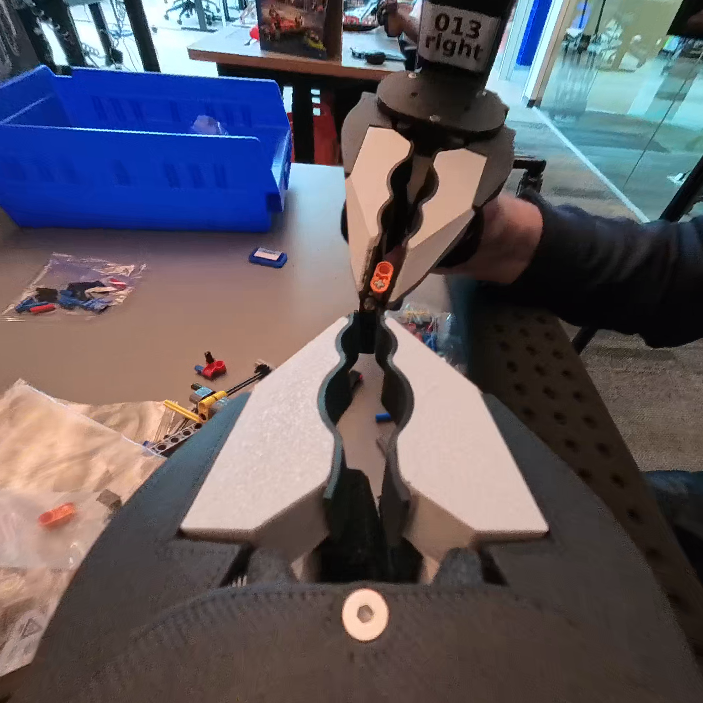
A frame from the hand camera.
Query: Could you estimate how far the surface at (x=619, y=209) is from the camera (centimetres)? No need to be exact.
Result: about 223 cm
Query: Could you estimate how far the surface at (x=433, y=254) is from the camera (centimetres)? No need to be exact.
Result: about 16 cm
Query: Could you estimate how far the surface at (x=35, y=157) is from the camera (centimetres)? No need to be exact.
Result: about 36 cm
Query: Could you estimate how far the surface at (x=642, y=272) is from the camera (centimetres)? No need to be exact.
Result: about 31 cm
